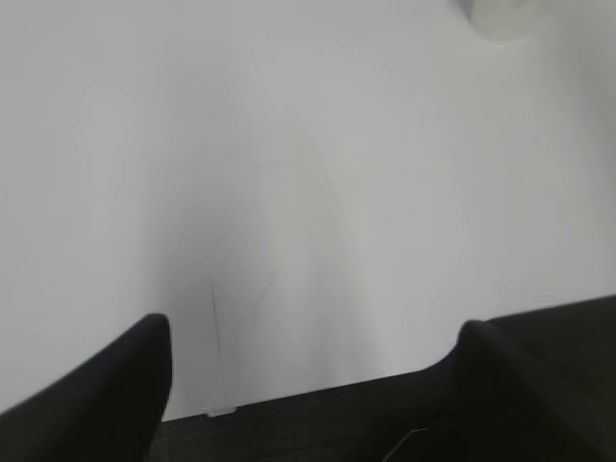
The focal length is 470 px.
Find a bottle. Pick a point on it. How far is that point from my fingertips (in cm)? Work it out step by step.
Where the fingertips would meet: pixel (316, 340), depth ~ 12.0 cm
Bottle: pixel (501, 19), depth ~ 40.0 cm
Forward = object depth - fingertip depth = 40.0 - 12.0 = 28.0 cm
Right of the fingertips ~ 16.0 cm
Down from the fingertips ~ -19.5 cm
Total distance = sqrt(forward**2 + right**2 + down**2) = sqrt(28.0**2 + 16.0**2 + (-19.5)**2) = 37.7 cm
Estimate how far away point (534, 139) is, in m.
0.37
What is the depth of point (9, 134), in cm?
40.3
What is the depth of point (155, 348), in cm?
10.6
